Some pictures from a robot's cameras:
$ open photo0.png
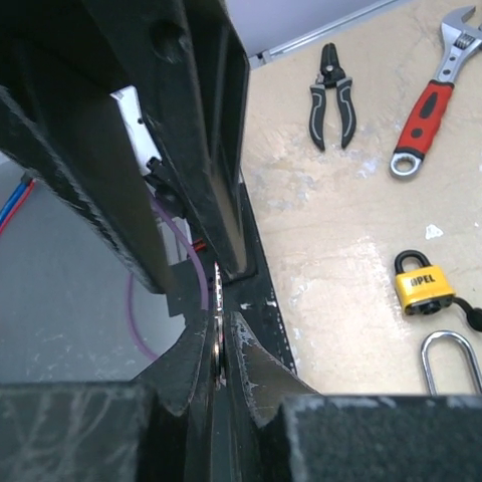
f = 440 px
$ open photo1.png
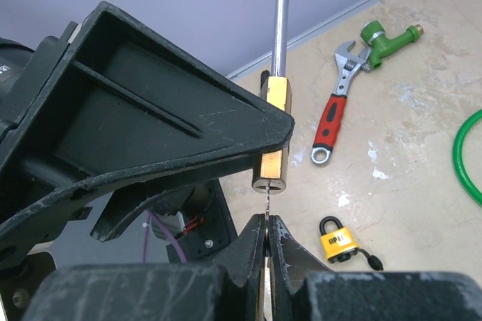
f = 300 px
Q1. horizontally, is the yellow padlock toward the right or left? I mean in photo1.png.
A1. right

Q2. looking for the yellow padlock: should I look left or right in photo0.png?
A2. right

